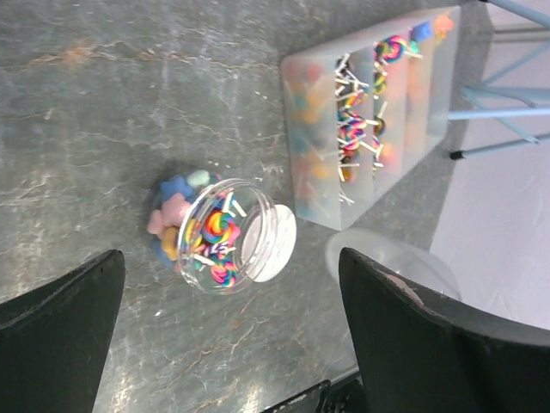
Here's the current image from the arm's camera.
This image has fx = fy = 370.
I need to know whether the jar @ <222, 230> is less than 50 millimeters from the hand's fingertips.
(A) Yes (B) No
B
